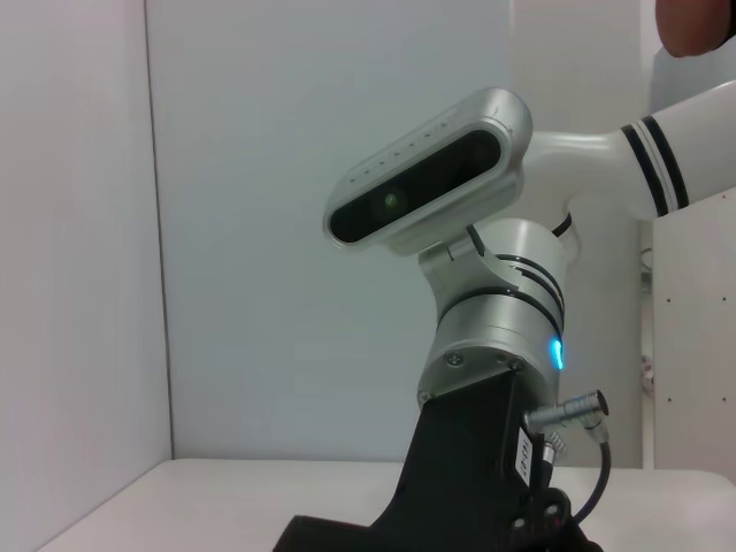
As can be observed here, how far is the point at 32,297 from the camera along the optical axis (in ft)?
1.849

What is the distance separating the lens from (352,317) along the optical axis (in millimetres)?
758

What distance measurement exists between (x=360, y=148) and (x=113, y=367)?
0.333 meters

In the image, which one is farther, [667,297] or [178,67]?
[667,297]

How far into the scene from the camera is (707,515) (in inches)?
23.47

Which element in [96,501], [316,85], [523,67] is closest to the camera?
[96,501]

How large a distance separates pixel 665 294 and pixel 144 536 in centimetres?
154.7

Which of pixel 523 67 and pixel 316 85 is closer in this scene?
pixel 316 85

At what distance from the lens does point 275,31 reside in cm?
74.9

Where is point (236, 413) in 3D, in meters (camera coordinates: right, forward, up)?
(-0.140, 0.794, -0.152)

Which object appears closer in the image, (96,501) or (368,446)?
(96,501)

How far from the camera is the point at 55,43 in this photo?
62.5cm

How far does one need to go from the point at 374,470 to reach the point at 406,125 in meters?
0.363

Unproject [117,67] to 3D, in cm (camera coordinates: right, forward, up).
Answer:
(-24.9, 72.5, 21.8)

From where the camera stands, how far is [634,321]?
73.23 inches

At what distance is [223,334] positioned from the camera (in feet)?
2.592

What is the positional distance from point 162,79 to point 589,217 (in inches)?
51.83

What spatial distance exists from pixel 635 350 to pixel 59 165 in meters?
1.623

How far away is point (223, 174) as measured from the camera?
2.544 feet

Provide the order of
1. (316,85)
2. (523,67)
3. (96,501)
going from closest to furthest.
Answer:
(96,501) → (316,85) → (523,67)

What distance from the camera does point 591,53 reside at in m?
1.722

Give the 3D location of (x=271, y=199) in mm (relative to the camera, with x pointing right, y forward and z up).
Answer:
(-97, 766, 88)

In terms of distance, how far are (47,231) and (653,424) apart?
1.661 metres
